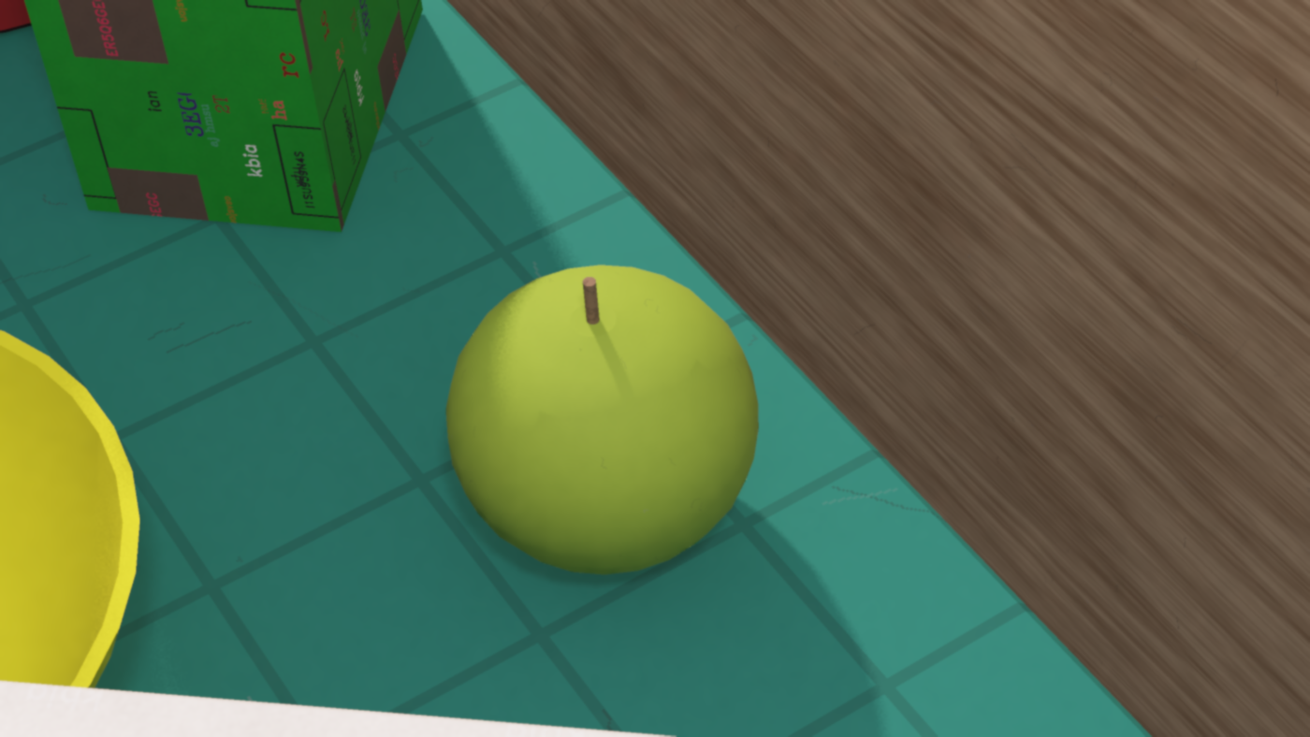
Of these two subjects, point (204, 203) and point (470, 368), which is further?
point (204, 203)

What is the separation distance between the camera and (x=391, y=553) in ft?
1.597

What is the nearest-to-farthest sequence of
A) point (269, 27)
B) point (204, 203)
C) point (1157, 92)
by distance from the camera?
point (269, 27)
point (204, 203)
point (1157, 92)

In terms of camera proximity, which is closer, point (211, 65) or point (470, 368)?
point (470, 368)

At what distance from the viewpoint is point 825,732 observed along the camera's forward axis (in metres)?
0.453

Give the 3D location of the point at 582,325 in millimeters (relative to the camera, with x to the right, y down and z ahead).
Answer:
(-13, -8, 450)

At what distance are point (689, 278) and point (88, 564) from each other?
149 mm

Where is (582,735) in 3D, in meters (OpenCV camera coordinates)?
(-0.007, 0.038, 0.251)

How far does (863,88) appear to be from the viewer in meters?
0.965

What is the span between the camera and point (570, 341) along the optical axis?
17.62 inches

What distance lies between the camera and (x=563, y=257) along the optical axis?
0.541 m

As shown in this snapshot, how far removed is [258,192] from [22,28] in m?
0.103

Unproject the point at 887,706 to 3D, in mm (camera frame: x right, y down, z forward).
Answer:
(44, 64, 456)

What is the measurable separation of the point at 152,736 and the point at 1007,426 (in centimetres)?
75.9

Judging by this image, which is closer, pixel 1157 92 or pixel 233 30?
pixel 233 30

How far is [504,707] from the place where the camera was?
1.510 ft

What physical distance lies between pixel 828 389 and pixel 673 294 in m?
0.670

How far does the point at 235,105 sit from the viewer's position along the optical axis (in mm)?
525

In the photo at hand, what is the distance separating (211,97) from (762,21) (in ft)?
1.704

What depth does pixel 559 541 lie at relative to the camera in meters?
0.453

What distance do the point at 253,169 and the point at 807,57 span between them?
1.600 ft

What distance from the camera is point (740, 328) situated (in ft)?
1.718

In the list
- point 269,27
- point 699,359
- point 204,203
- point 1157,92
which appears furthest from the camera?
point 1157,92
